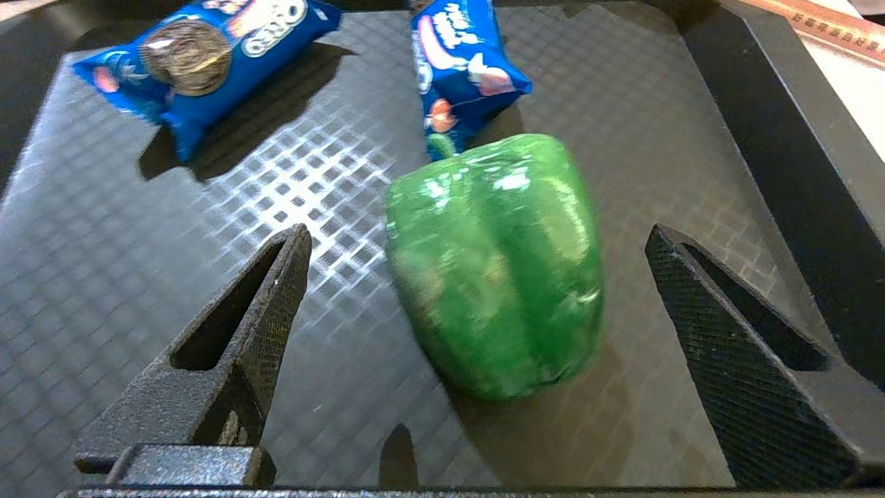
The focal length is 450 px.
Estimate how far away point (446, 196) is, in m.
0.14
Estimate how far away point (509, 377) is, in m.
0.13
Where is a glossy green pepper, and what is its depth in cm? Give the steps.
Pixel: (493, 244)
Edges: (463, 153), (538, 387)
Span in the image = √((538 − 463)² + (387 − 153)²) = 246 px
Physical span ≈ 7.6 cm
Distance from the camera = focal length × physical span ÷ span in the image = 450 × 7.6 ÷ 246 = 13.9 cm
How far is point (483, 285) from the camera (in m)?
0.13
